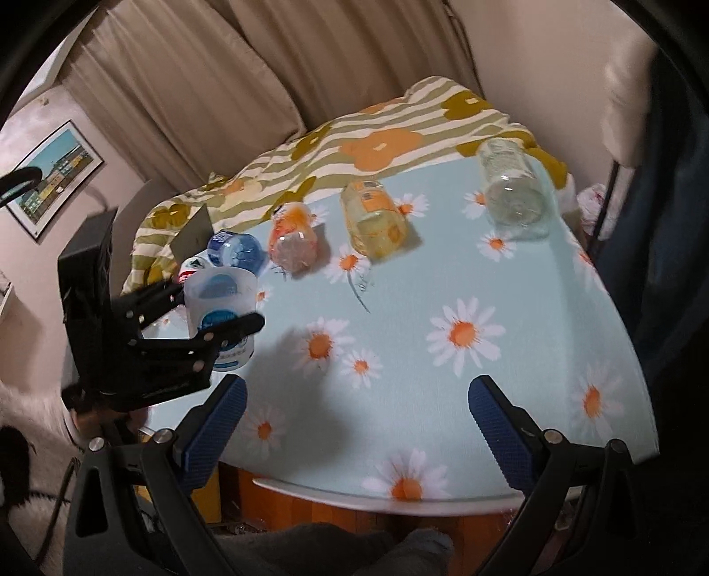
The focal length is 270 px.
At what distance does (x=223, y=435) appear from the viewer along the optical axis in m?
0.083

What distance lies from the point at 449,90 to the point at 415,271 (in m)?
1.076

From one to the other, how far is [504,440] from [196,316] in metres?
0.207

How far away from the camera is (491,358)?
18.3cm

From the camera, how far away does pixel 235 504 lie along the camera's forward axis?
0.872 meters

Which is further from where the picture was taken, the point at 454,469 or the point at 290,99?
the point at 290,99

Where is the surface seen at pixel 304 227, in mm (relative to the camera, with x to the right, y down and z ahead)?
(-59, -87, 306)

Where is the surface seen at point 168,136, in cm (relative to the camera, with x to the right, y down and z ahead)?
(-120.1, -106.3, 119.9)

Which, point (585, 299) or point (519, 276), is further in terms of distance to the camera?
point (519, 276)

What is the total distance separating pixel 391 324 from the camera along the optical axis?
239 millimetres

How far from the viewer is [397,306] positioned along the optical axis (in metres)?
0.247

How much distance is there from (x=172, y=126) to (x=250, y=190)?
3.055 feet

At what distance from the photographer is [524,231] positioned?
0.727 ft

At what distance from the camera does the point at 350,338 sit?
25.0cm

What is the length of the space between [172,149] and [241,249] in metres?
1.673

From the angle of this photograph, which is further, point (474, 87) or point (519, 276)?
point (474, 87)

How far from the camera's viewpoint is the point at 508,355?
0.585 ft

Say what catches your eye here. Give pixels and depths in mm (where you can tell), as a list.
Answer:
- yellow jar (375, 219): 251 mm
- striped floral cloth (355, 146): 845 mm
- cup (221, 317): 188 mm
- clear jar (512, 195)
